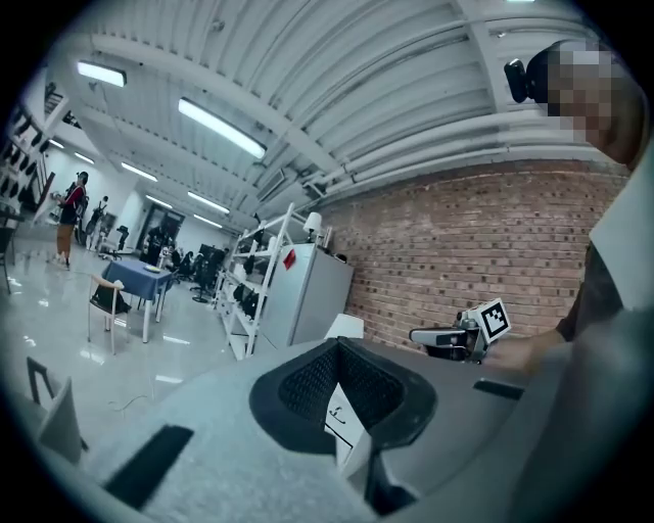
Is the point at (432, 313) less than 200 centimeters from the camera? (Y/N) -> Y.
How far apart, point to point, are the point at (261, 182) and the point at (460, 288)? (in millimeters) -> 3510
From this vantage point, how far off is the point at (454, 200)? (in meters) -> 1.055
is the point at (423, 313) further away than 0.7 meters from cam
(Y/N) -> Y.
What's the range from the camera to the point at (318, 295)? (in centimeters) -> 119.7
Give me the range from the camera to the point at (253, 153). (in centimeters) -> 151.6
